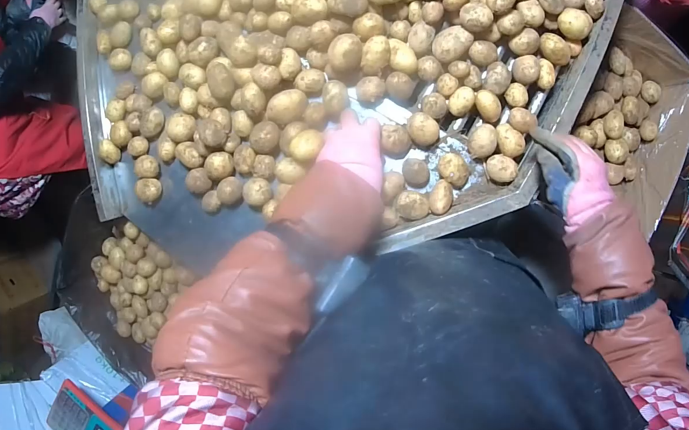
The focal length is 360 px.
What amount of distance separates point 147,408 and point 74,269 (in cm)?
71.6

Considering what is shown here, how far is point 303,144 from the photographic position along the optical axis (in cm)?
49.6

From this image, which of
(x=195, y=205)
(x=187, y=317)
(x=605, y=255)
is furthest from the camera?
(x=195, y=205)

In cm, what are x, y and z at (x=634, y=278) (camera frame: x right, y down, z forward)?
(30.7, 7.4, 28.4)

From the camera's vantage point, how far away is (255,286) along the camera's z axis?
0.321m

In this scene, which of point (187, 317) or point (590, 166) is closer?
point (187, 317)

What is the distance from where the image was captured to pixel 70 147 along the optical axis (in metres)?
0.845

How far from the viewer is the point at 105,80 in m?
0.596

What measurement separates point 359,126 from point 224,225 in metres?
0.310

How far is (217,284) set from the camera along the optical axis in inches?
12.37

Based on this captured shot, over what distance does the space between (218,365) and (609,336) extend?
1.278 ft

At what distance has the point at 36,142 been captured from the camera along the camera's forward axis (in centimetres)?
72.2

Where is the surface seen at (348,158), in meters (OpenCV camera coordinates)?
(0.005, -0.065, 0.410)

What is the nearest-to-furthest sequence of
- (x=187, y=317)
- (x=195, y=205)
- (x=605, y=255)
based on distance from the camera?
(x=187, y=317), (x=605, y=255), (x=195, y=205)

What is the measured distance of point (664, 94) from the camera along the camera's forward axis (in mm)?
517

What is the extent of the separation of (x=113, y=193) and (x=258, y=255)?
490 mm

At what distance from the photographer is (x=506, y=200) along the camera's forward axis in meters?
0.490

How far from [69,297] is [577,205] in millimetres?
1033

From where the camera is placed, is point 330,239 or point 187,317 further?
point 330,239

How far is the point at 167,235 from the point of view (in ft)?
2.126

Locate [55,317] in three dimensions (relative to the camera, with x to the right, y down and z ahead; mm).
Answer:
(-1066, 403, 967)

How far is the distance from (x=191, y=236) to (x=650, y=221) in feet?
2.799

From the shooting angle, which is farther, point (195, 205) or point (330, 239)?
point (195, 205)
